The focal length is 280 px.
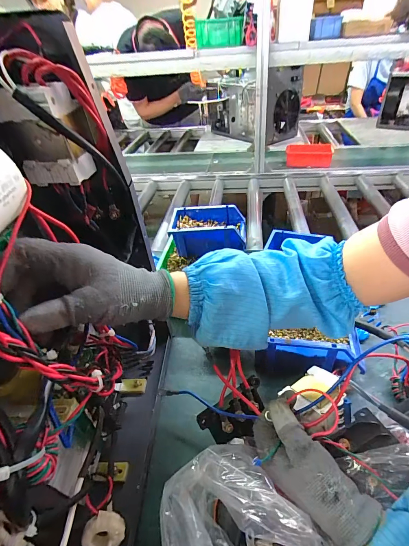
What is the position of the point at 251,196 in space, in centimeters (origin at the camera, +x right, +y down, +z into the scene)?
(22.6, -32.7, 135.2)

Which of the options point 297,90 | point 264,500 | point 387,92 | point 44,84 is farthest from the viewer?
point 387,92

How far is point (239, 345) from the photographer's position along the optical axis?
29.6 centimetres

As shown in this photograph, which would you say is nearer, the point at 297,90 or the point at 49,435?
the point at 49,435

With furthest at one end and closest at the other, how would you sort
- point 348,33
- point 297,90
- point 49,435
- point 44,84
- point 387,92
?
point 387,92
point 297,90
point 348,33
point 44,84
point 49,435

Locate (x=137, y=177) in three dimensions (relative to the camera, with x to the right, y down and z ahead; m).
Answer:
(-0.283, -0.395, 1.349)

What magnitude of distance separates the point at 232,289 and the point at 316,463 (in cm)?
18.2

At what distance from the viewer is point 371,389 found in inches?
15.74

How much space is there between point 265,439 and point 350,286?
184mm

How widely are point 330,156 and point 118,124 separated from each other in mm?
1240

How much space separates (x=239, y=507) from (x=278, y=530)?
0.039 metres

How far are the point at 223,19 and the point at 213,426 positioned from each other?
126.0cm

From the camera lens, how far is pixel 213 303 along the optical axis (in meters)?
0.277

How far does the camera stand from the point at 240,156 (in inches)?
58.00

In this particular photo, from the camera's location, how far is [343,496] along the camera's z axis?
0.698ft

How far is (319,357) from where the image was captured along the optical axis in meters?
0.414

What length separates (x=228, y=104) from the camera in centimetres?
167.4

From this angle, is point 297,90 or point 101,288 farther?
point 297,90

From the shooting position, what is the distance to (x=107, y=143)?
344 mm

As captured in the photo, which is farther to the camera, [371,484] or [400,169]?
[400,169]

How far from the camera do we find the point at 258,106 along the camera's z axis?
45.60 inches

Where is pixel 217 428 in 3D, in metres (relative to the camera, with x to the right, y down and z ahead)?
(0.017, 0.203, 0.333)
